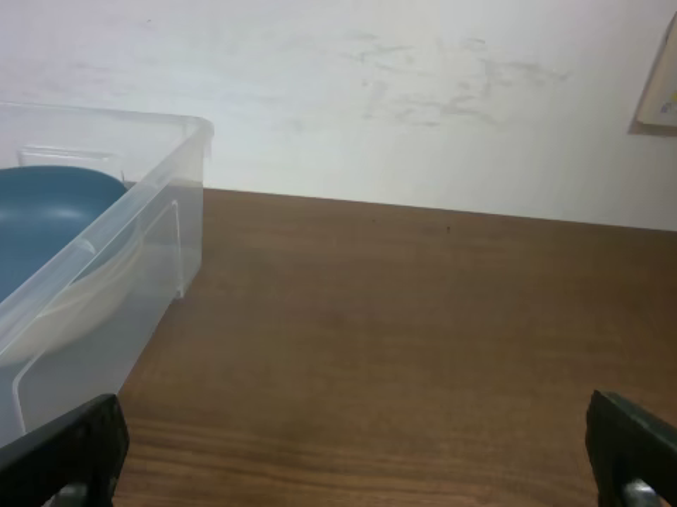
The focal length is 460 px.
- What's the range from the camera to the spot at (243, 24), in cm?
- I'd estimate 52.9 centimeters.
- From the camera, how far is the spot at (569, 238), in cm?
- 57.5 centimeters from the camera.
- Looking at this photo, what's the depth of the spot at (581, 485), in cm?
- 27.2 centimeters.
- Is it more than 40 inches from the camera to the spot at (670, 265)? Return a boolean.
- false
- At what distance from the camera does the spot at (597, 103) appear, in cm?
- 54.1 centimeters, roughly.
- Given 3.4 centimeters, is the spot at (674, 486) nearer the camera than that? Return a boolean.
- false
